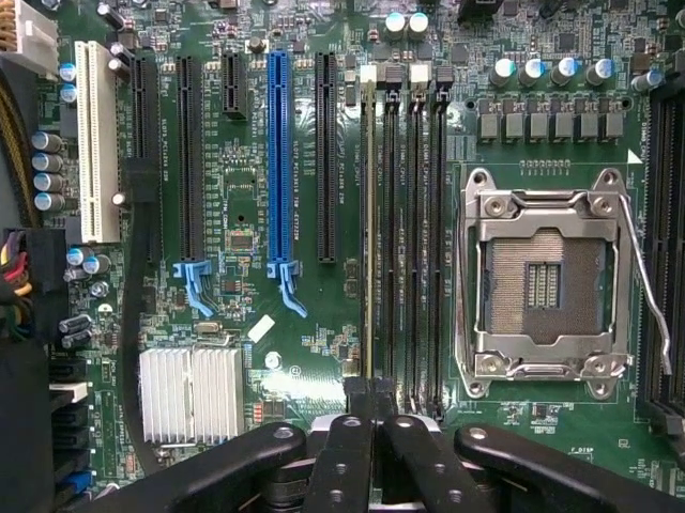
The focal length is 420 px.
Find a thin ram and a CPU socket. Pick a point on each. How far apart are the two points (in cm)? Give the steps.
Thin ram: pixel (370, 230), depth ≈ 18.5 cm
CPU socket: pixel (546, 283), depth ≈ 18.7 cm
Difference in the image plane ≈ 8.2 cm
Depth difference = 18.7 − 18.5 = 0.2 cm
Total distance = √(difference in the image plane² + depth difference²) = √(8.2² + 0.2²) = 8.2 cm
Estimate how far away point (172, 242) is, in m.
0.197
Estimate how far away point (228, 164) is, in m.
0.193
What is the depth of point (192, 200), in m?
0.188
